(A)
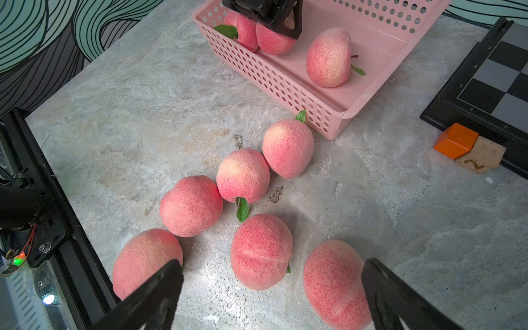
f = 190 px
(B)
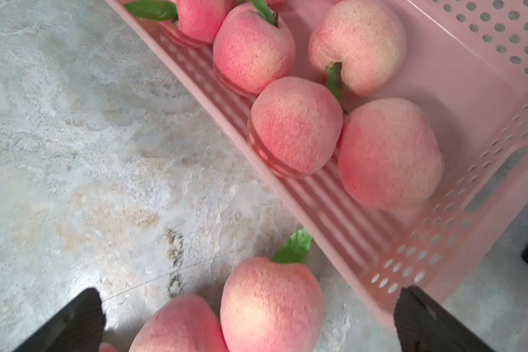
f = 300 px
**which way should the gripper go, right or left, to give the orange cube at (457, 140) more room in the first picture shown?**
left

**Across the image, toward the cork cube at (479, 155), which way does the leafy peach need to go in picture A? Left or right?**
right

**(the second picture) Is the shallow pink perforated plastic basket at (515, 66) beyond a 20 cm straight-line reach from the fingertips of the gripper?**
yes

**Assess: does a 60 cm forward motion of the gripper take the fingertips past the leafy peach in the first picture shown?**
yes

